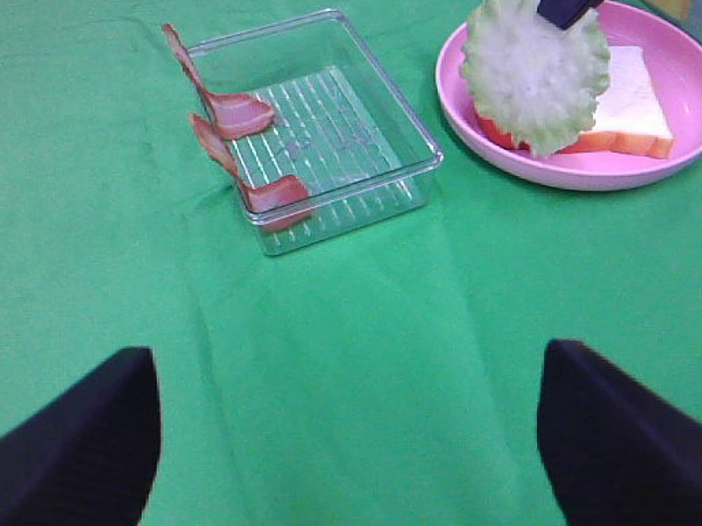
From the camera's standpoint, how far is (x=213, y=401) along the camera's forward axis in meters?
0.39

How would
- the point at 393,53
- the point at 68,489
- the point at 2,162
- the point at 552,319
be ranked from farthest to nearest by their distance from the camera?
the point at 393,53 → the point at 2,162 → the point at 552,319 → the point at 68,489

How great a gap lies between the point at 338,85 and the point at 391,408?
28.3 centimetres

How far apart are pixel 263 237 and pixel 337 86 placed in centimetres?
17.8

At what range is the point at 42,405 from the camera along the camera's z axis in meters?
0.39

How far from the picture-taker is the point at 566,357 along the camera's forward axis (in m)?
0.11

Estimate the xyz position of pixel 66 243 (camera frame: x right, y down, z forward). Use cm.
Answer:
(-19.3, -1.4, 45.8)

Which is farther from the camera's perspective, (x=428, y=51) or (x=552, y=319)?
(x=428, y=51)

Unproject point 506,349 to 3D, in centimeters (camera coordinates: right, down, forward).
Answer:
(9.1, 5.0, 40.0)

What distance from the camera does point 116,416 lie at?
10.1 centimetres

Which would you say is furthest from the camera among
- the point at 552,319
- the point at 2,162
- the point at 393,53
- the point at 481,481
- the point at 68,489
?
the point at 393,53

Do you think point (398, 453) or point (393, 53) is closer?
point (398, 453)

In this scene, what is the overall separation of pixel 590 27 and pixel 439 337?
0.22 m

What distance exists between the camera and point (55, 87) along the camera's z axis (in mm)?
558

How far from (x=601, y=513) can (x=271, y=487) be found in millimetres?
279

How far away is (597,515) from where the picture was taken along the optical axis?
10.2 cm

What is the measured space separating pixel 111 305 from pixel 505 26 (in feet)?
1.03

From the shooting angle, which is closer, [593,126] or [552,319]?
[552,319]

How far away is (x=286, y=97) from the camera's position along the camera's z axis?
0.54m

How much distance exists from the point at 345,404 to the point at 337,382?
1.4cm

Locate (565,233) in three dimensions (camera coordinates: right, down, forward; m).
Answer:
(0.142, -0.020, 0.450)

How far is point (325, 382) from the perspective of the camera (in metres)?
0.39

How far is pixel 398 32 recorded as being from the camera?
592mm
